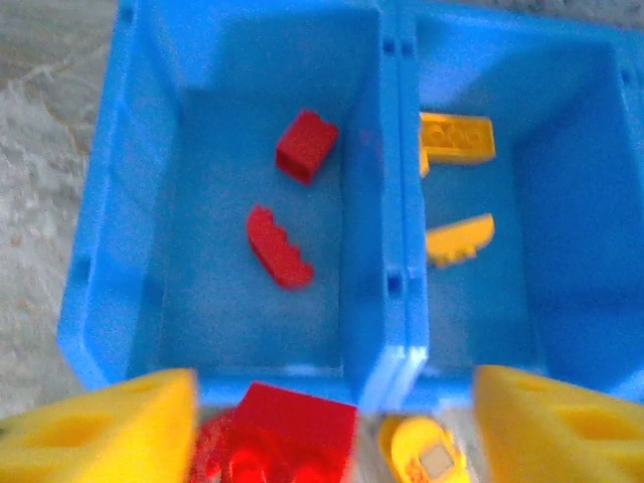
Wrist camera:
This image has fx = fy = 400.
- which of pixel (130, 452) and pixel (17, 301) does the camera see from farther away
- pixel (17, 301)
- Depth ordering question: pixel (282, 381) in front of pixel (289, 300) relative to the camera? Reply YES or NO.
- YES
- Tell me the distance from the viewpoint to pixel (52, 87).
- about 12 in
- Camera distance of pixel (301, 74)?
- about 11 in
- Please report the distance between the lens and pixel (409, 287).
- about 7 in
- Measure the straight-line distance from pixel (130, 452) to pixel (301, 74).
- about 10 in
